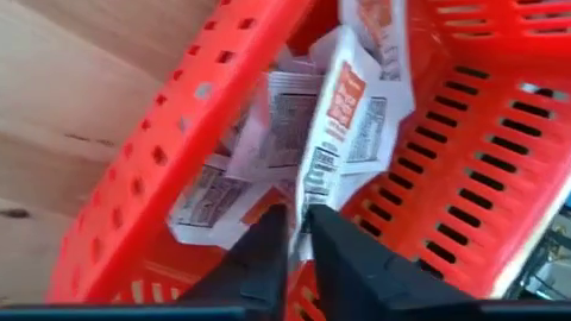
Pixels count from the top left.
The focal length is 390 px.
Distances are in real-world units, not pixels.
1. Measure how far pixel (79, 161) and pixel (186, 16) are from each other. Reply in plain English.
The vector from pixel (79, 161) to pixel (186, 16) has a length of 0.047 m.
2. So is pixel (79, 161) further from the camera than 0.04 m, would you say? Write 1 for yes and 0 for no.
1
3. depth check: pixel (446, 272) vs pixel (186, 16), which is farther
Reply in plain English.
Depth comparison of pixel (446, 272) and pixel (186, 16): the farther is pixel (446, 272).
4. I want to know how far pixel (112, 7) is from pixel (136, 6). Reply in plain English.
Pixel (136, 6) lies at a distance from pixel (112, 7) of about 0.005 m.
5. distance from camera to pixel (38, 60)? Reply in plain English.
Pixel (38, 60) appears at a camera distance of 0.083 m.
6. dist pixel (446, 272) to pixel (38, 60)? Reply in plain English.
Straight-line distance, pixel (446, 272) to pixel (38, 60): 0.128 m.
